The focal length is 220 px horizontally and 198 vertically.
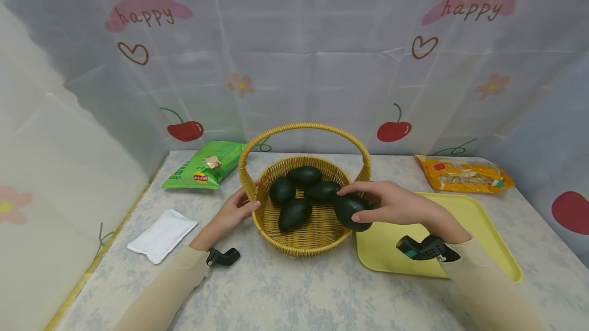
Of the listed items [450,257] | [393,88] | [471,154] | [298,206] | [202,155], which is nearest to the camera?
[450,257]

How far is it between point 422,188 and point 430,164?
8.3cm

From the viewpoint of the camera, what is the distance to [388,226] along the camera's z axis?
480mm

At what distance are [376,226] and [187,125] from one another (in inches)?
23.29

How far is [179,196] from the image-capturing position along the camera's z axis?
1.909 ft

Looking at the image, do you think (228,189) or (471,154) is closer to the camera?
(228,189)

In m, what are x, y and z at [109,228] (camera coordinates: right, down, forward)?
(-0.420, 0.160, 0.505)

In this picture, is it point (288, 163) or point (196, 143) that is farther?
point (196, 143)

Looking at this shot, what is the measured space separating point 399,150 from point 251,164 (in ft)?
1.51

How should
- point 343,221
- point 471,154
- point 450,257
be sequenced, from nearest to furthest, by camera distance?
point 450,257, point 343,221, point 471,154

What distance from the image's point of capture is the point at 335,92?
543mm

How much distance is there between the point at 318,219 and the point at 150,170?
0.49m

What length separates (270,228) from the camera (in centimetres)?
50.5

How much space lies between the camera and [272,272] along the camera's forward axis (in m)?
0.44

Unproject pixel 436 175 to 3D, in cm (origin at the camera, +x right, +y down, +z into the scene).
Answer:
(37.7, 2.8, 57.6)

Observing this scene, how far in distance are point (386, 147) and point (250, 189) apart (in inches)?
17.92

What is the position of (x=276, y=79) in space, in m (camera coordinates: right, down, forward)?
(-0.038, -0.229, 0.526)

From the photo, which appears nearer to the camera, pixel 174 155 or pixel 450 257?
pixel 450 257

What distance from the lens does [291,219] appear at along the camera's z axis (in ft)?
1.54

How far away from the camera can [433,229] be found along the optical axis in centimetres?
31.4

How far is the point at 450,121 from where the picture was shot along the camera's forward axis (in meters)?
0.61

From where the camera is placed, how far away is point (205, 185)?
1.772 ft

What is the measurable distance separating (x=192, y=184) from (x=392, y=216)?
462mm
